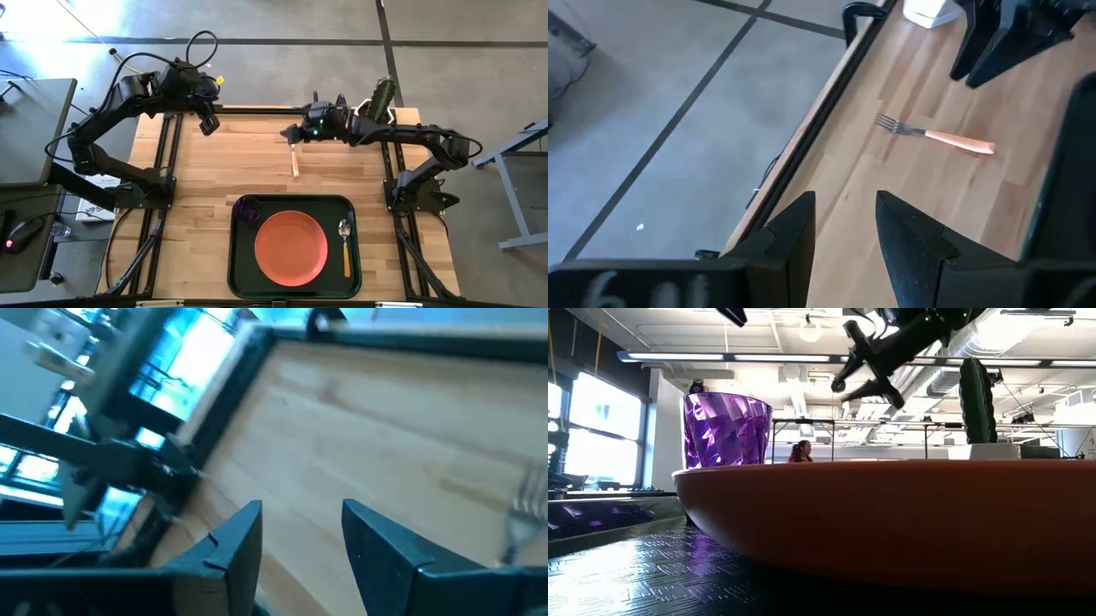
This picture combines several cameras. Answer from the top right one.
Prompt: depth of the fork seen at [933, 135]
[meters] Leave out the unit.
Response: 0.492

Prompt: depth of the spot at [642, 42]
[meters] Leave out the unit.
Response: 2.243

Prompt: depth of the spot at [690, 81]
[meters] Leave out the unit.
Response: 1.946

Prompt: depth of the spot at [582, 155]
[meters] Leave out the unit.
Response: 1.877

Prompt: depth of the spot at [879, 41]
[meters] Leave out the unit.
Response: 0.605

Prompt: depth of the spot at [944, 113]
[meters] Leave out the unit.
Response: 0.508

